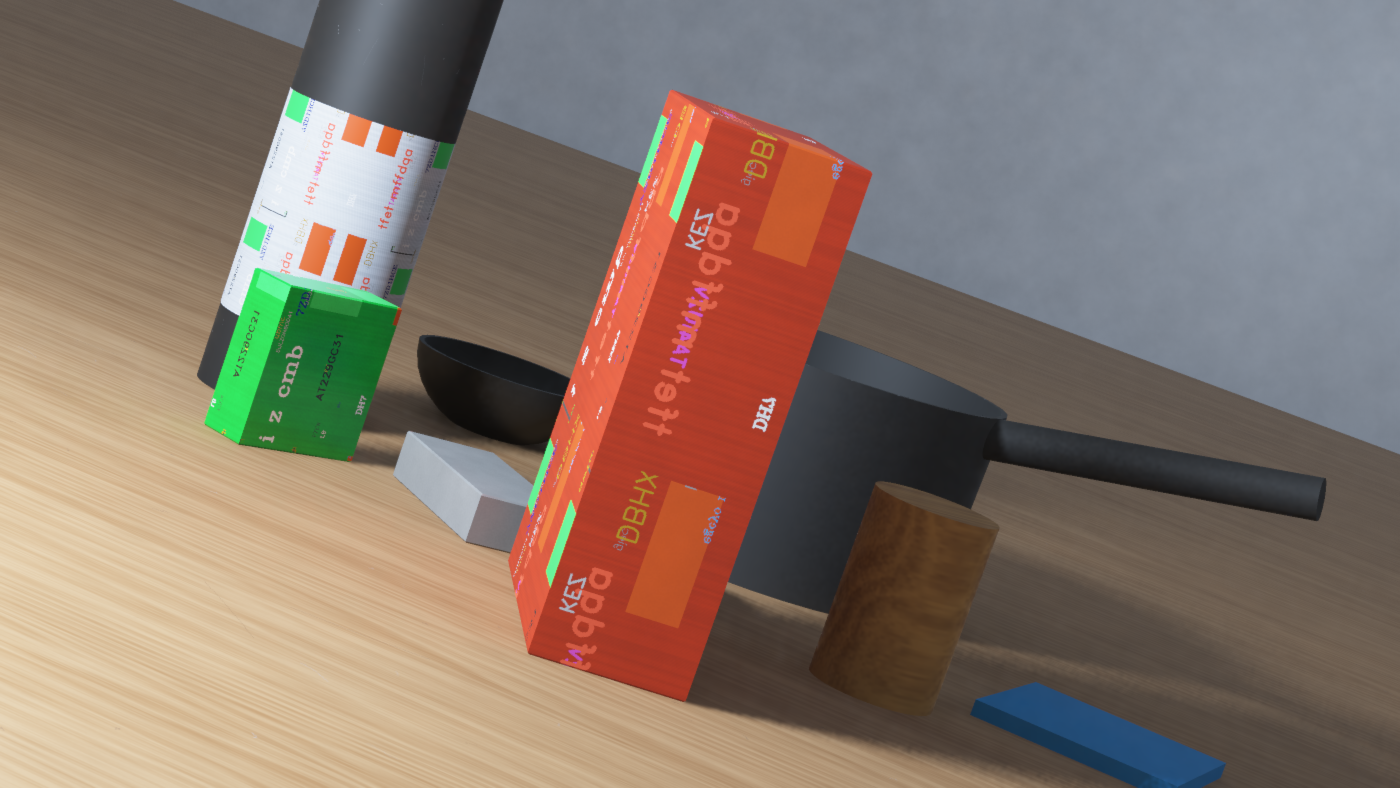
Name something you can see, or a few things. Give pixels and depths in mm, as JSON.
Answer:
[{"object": "cylinder", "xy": [903, 599], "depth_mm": 1285}, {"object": "box", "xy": [465, 489], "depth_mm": 1344}]

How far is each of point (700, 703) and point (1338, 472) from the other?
7.647ft

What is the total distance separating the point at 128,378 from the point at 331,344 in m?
0.12

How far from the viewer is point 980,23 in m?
4.22

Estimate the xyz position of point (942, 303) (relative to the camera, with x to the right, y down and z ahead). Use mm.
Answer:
(319, -119, 3874)

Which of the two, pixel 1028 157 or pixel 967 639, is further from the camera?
pixel 1028 157

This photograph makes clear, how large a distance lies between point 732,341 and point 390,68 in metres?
0.37

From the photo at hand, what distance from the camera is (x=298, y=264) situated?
1.47 m

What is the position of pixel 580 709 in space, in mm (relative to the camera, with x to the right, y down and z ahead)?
(-45, 118, 1105)

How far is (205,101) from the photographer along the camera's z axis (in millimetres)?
3063

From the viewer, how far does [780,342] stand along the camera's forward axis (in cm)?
115.2

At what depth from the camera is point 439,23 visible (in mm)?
1456

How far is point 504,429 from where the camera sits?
161.2 centimetres

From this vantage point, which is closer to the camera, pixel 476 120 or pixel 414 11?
pixel 414 11

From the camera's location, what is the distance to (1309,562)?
2402 millimetres

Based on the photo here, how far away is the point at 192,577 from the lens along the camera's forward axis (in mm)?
1099

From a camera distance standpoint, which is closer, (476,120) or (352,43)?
(352,43)

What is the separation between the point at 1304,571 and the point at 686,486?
1271mm
